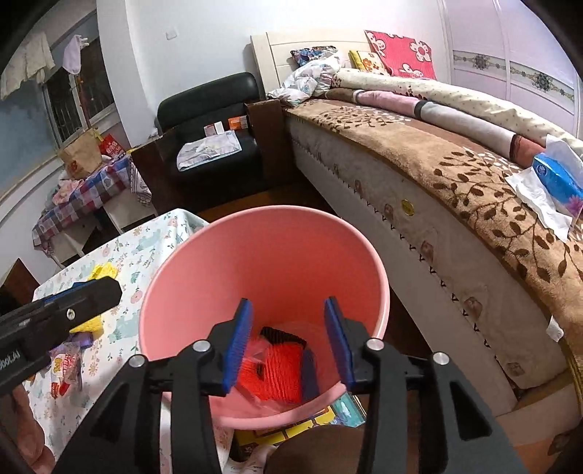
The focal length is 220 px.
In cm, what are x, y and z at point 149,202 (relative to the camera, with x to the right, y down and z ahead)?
(-85.0, -27.4, 114.5)

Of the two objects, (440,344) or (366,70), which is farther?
(366,70)

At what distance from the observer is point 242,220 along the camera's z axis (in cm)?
25.5

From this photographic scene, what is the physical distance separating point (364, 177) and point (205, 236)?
484mm

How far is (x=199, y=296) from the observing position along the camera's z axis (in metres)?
0.252

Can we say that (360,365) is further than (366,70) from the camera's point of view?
No

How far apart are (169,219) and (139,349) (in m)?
0.228

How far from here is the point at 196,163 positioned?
1074mm

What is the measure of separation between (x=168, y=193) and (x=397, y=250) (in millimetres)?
1225

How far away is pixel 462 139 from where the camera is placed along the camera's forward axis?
1.271 ft

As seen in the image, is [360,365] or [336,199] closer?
[360,365]

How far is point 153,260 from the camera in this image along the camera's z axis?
28.1 cm

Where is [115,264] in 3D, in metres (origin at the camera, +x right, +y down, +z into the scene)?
(-0.298, 0.030, 0.298)

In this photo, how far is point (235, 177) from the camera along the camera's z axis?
121.7 centimetres

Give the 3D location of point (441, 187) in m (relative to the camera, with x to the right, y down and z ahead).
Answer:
(0.256, -0.101, 0.308)

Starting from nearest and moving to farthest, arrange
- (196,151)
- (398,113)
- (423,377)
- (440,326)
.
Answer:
1. (423,377)
2. (440,326)
3. (398,113)
4. (196,151)

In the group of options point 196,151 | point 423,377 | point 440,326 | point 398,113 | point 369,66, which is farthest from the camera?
point 369,66

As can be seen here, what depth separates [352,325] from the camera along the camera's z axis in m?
0.089

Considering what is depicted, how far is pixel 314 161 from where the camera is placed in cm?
95.6

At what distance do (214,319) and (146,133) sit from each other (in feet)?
6.024

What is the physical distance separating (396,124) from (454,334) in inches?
22.09

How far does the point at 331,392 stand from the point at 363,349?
2.09 inches

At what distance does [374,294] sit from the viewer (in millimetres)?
164
